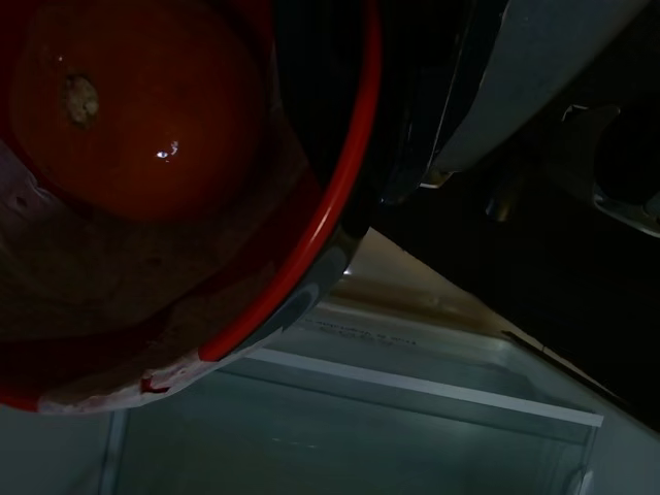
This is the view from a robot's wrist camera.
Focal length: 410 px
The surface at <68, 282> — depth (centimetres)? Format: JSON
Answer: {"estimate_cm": 13.0}
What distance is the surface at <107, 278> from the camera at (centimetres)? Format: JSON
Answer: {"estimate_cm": 13.3}
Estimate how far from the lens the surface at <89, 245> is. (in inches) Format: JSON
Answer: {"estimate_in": 5.3}
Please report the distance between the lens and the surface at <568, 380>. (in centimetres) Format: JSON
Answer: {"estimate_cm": 47.1}
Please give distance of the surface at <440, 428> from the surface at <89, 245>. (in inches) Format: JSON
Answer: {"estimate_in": 14.5}
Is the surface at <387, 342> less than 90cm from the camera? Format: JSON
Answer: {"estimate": true}
